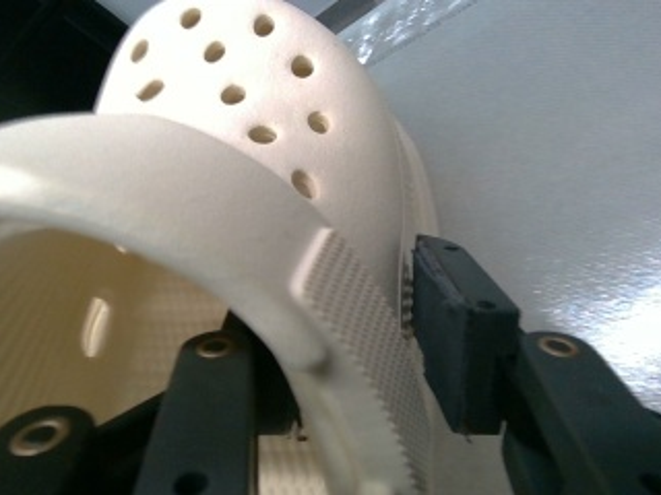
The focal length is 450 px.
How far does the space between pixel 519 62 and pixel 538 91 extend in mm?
17

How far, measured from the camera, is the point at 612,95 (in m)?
0.148

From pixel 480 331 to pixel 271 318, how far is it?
1.32 inches

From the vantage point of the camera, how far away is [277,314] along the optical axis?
2.58 inches

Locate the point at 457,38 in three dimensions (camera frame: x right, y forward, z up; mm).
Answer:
(55, 195, 91)

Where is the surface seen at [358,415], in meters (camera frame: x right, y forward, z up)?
(0.004, 0.070, -0.026)

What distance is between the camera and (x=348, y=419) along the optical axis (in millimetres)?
71

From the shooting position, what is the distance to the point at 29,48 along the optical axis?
937 mm

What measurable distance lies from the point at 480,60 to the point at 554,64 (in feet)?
0.099

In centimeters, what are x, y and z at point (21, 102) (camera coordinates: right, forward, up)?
(-64.4, 91.3, 30.4)

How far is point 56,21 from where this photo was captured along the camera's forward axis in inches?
38.56

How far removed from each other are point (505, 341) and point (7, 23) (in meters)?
1.201

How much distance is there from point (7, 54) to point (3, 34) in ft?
0.149

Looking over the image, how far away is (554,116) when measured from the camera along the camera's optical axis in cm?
15.7

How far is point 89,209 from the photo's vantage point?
2.44 inches

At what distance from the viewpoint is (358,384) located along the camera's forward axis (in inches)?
2.72

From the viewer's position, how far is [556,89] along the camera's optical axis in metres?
0.160
